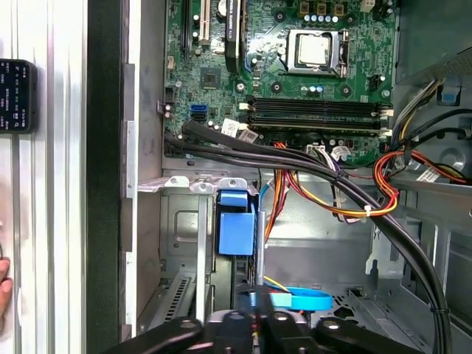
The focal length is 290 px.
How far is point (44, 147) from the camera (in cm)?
33.2
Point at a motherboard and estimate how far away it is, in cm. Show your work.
Location: (293, 73)
Opposite edges: (166, 74), (392, 82)
Apparent span = sqrt((392 - 166)**2 + (82 - 74)**2) = 226 px
True span ~ 24.4 cm
Distance = focal length * true span / apparent span = 290 * 24.4 / 226 = 31.3 cm
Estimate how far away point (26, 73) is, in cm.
31.4
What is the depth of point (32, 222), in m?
0.338
